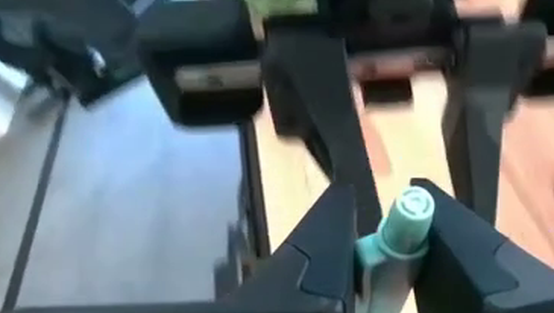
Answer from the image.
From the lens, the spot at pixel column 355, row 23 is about 17.5cm away.
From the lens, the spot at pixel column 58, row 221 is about 242.5cm away.
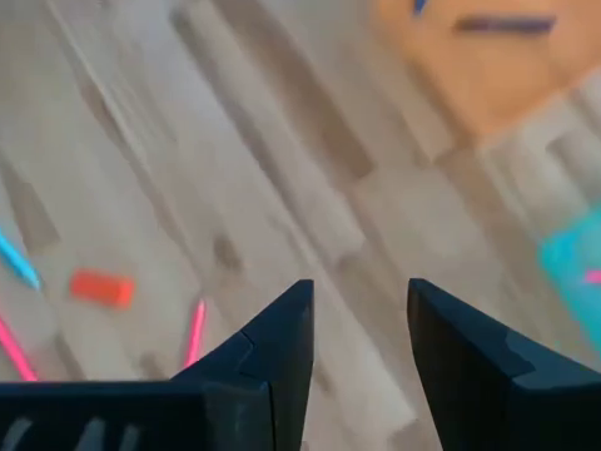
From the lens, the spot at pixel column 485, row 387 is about 6.4cm away.
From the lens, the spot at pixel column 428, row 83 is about 36.4cm away.
